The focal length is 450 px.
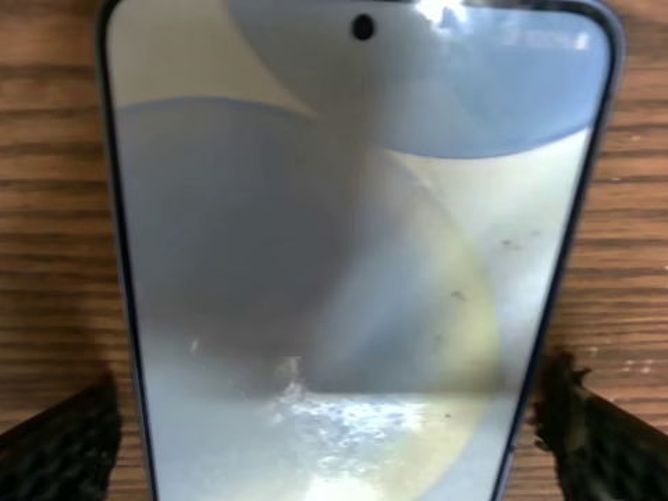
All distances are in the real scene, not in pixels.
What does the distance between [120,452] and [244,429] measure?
0.106 ft

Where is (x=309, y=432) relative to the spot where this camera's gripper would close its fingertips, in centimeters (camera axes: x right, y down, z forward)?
(-0.1, 0.4, -0.1)

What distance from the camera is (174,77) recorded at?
0.066m

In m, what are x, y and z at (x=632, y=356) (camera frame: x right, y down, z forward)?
(0.064, 0.023, 0.099)

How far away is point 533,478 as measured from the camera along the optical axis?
0.362 feet

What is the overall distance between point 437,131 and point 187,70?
1.55 inches

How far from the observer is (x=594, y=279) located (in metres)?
0.091

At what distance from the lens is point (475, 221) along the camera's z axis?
78mm

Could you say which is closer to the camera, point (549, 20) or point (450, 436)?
point (549, 20)

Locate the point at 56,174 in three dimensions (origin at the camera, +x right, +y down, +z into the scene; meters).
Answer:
(-0.049, -0.013, 0.077)

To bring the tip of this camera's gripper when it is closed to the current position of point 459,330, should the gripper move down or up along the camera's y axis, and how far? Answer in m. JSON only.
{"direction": "up", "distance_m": 0.019}

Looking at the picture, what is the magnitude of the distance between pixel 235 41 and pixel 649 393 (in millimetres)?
112

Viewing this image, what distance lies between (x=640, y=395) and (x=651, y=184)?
50 millimetres

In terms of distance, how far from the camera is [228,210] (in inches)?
2.95

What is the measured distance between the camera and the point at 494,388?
0.302ft

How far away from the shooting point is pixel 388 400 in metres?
0.092

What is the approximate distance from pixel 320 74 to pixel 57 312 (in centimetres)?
6.8

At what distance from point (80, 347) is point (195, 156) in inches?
1.95

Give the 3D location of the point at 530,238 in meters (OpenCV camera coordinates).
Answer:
(0.034, -0.002, 0.080)

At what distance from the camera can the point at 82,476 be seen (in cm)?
8.5

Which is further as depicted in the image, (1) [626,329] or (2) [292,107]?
(1) [626,329]

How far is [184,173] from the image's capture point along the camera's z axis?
2.84 inches

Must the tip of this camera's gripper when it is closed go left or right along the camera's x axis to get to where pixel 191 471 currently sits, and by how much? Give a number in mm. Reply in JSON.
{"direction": "left", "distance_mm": 27}

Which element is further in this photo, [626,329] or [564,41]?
[626,329]

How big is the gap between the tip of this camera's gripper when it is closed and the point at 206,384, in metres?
0.023
